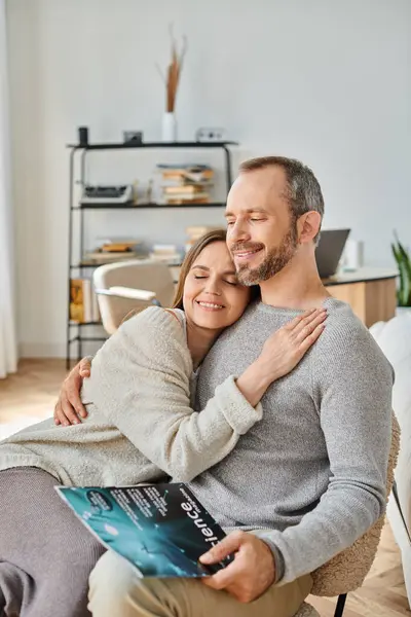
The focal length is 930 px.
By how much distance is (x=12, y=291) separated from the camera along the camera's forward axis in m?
6.20

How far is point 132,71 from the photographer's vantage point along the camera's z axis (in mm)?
6340

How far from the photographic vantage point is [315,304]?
1.79m

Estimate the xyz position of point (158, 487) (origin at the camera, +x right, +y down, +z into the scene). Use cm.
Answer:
(-8, 31, 163)

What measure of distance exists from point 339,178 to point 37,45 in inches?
88.3

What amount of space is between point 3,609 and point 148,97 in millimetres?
5108

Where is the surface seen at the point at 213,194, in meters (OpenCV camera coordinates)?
(0.05, -0.78, 6.41)

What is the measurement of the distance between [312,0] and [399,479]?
4.53 metres

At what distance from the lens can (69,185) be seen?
6430mm

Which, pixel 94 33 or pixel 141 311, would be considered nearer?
pixel 141 311

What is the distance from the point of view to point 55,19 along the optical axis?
6328 millimetres

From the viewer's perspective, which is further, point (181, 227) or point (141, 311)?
point (181, 227)

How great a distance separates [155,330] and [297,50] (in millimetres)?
4776

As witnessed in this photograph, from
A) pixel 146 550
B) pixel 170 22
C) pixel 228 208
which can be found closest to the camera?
pixel 146 550

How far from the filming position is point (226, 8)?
6250mm

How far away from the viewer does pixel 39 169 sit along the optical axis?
21.1 feet

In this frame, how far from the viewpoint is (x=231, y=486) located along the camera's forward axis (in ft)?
5.64

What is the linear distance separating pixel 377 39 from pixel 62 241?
8.29 ft

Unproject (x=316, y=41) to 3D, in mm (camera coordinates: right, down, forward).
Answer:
(743, -1777, 6227)

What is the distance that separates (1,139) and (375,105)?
8.11 feet

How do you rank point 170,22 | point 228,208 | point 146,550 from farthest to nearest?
1. point 170,22
2. point 228,208
3. point 146,550

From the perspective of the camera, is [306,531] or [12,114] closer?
[306,531]

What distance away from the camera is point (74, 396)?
1999mm
